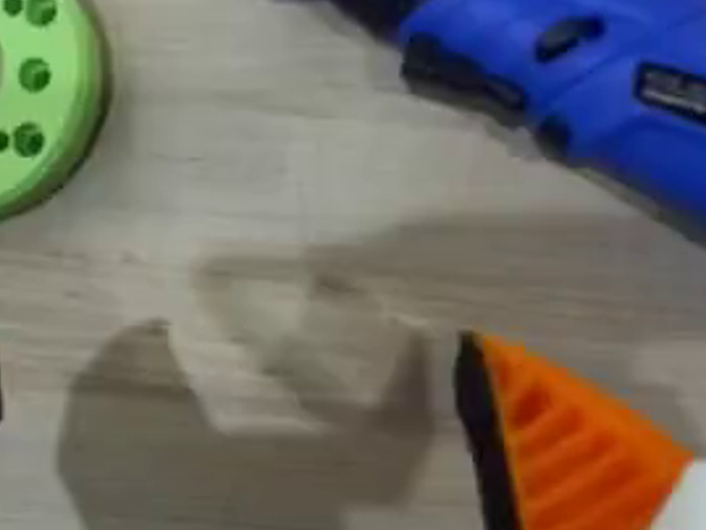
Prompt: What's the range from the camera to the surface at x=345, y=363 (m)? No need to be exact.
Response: 0.29

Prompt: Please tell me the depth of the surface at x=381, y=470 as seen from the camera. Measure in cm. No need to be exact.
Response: 29

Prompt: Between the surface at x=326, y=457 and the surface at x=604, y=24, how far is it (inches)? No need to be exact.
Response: 5

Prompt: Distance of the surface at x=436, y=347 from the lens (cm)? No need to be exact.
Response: 29

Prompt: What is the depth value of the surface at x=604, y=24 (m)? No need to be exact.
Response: 0.24

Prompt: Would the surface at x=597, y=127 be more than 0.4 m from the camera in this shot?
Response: No.

